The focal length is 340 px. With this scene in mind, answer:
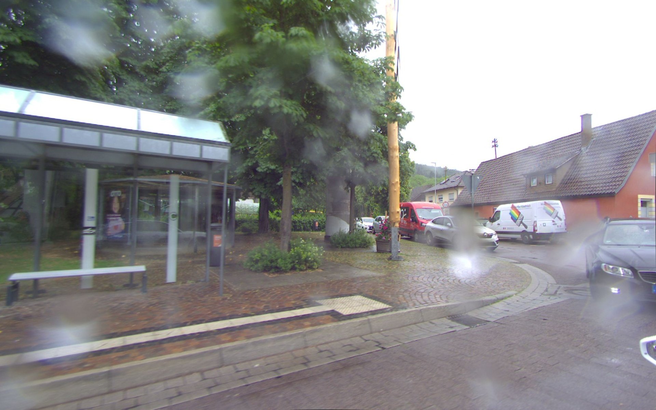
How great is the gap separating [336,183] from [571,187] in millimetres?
16695

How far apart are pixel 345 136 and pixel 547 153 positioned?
2477 centimetres

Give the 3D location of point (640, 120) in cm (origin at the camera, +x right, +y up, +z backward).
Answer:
(1959, 531, -2123)

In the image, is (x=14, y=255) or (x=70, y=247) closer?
(x=14, y=255)

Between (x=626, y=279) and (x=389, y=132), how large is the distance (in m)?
7.18

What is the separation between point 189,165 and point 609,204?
920 inches

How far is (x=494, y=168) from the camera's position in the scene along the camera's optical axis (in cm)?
3433

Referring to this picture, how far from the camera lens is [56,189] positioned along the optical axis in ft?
63.1

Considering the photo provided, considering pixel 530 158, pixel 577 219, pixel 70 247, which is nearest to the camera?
pixel 70 247

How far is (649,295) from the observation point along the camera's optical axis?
17.1 ft

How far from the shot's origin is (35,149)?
18.5 ft

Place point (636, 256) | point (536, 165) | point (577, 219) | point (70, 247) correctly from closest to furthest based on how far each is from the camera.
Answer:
point (636, 256)
point (70, 247)
point (577, 219)
point (536, 165)

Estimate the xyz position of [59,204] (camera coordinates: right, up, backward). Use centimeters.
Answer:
(-1568, 15, -1945)

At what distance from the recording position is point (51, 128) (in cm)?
459

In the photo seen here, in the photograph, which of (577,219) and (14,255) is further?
(577,219)

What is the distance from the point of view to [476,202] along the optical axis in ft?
108

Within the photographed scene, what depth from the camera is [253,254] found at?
8326 millimetres

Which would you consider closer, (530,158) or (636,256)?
(636,256)

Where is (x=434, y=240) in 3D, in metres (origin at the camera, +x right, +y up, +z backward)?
(5.73, -1.77, -18.55)

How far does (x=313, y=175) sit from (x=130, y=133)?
48.2ft

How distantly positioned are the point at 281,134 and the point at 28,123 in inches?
187

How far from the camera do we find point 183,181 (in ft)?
42.3

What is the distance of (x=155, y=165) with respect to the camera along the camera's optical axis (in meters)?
6.65
